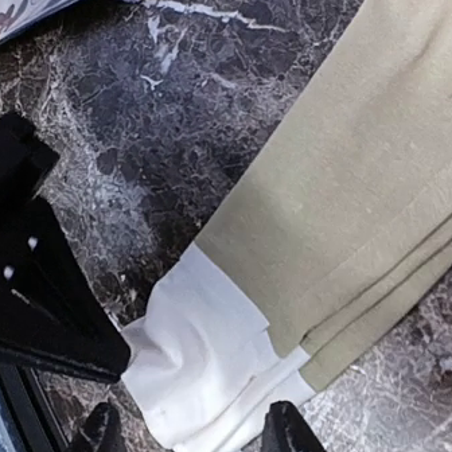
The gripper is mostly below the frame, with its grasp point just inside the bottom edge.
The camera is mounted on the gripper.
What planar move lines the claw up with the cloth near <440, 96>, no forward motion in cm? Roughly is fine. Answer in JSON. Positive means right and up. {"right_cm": 9, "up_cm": 6}
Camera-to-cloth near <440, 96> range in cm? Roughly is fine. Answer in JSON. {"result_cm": 14}
